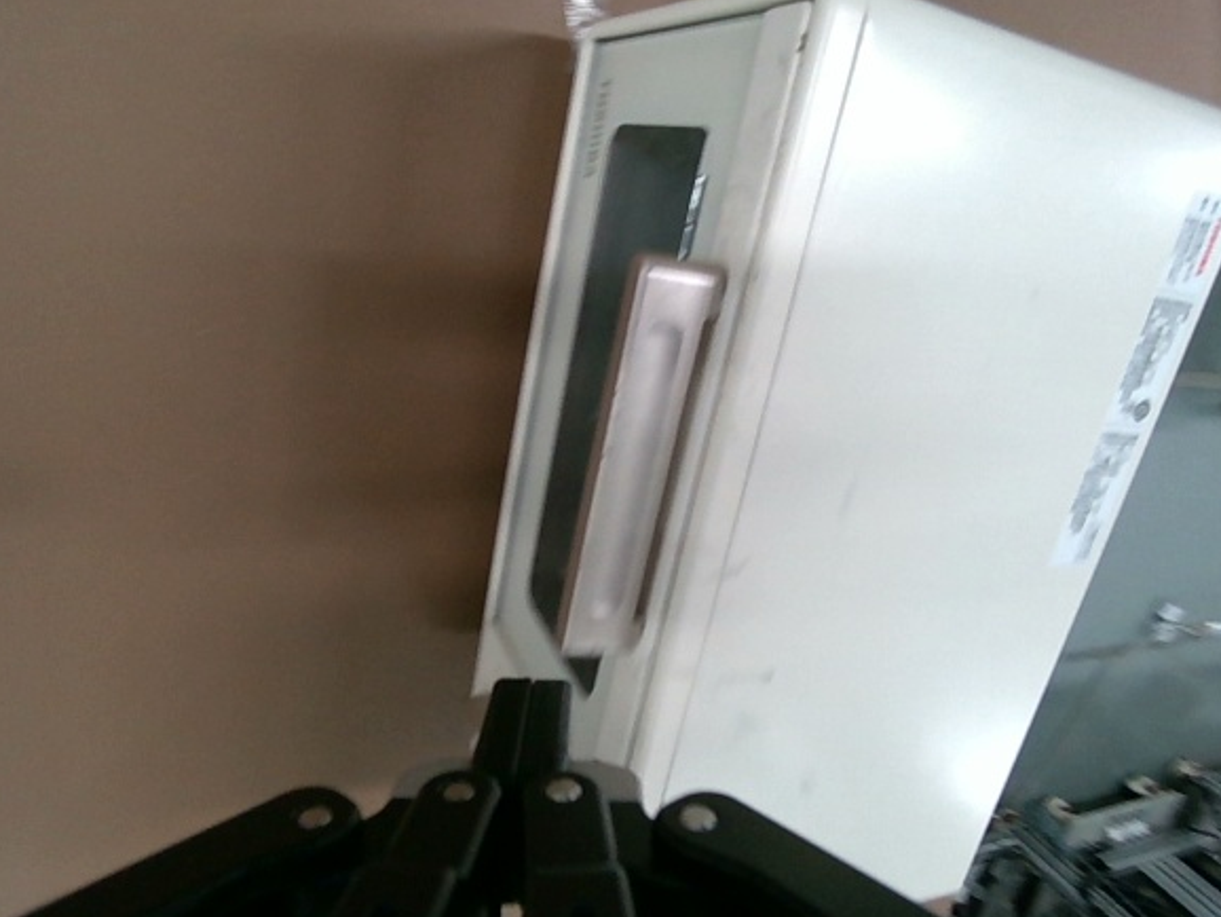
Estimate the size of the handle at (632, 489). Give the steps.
True size ≈ 13.5 cm
Edges: (596, 659), (681, 260)
Size in pixels = sqrt((681 - 596)^2 + (659 - 260)^2) = 408 px
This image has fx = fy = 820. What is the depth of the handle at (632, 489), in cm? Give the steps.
Distance = focal length * true size / size in pixels = 820 * 13.5 / 408 = 27.1 cm
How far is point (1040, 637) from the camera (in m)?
0.340
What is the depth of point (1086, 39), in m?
0.512
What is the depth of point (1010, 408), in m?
0.285
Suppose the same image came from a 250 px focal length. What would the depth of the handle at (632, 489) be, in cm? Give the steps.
Distance = focal length * true size / size in pixels = 250 * 13.5 / 408 = 8.3 cm
